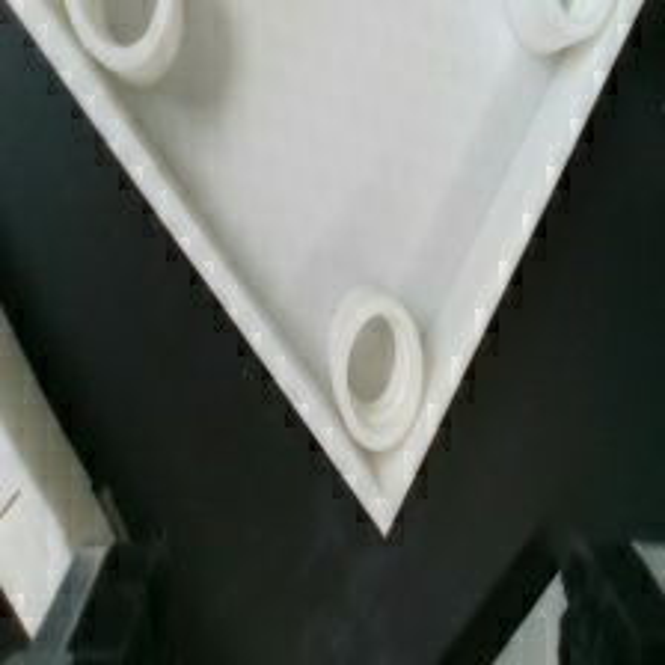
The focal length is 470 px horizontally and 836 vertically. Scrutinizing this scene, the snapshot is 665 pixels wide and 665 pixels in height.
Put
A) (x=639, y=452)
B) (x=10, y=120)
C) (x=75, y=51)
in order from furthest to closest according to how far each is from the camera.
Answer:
1. (x=639, y=452)
2. (x=10, y=120)
3. (x=75, y=51)

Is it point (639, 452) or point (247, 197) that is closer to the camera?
point (247, 197)

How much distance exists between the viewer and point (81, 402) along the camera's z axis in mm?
180

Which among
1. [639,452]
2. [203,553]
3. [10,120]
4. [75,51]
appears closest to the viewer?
[75,51]

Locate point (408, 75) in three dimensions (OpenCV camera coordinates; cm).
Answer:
(2.9, -5.8, 19.1)

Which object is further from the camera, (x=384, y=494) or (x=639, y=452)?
(x=639, y=452)

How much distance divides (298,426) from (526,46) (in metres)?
0.131

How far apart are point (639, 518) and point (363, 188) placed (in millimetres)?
168

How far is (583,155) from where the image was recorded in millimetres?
210

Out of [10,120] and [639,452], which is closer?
[10,120]

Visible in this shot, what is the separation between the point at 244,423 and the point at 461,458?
9.7 cm

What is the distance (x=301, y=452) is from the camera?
0.198 metres

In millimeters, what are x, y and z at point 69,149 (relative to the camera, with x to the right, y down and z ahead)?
(-97, -36, 171)

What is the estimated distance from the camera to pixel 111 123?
0.482ft

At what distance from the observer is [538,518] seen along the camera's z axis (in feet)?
0.729

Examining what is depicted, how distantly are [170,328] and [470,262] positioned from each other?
12.3 centimetres

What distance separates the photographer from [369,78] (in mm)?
188

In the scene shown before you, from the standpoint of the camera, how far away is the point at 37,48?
6.55 inches

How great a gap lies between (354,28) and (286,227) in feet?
0.170

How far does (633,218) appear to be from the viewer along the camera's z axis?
21.7cm

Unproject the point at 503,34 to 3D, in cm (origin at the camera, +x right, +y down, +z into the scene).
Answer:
(6.9, -6.9, 19.6)

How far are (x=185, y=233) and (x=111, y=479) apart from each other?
7.1 cm

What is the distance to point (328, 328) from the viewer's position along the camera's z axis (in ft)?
0.638
